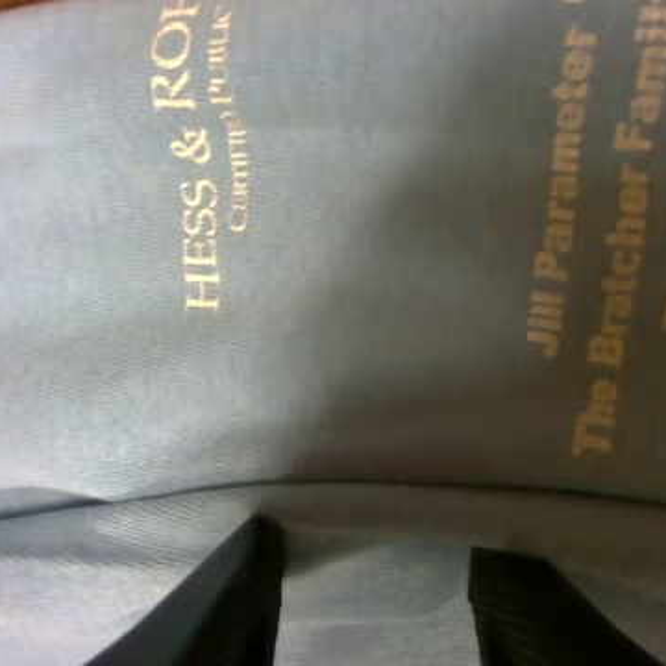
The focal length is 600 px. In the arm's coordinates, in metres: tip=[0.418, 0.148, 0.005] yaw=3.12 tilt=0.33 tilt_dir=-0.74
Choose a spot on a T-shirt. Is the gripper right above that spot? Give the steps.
T-shirt: at (439, 276)
Where the gripper would land: (381, 531)
Offset right in the image ≈ 0.008 m
Offset up in the image ≈ 0.042 m
Image right, in the arm's axes = (cos(yaw), sin(yaw)) = (cos(3.12), sin(3.12)) = (-1.000, 0.022)
Image up, in the arm's axes = (-sin(yaw), cos(yaw)) = (-0.022, -1.000)
Move = offset right × image right + offset up × image up = 0.008 × (-1.000, 0.022) + 0.042 × (-0.022, -1.000) = (-0.009, -0.042) m
Goal = tip + move = (0.418, 0.148) + (-0.009, -0.042) = (0.409, 0.106) m
Distance to move = √((-0.009)² + (-0.042)²) = 0.043 m
Lined up (within 0.02 m)? 0.043 ≥ 0.02, so no
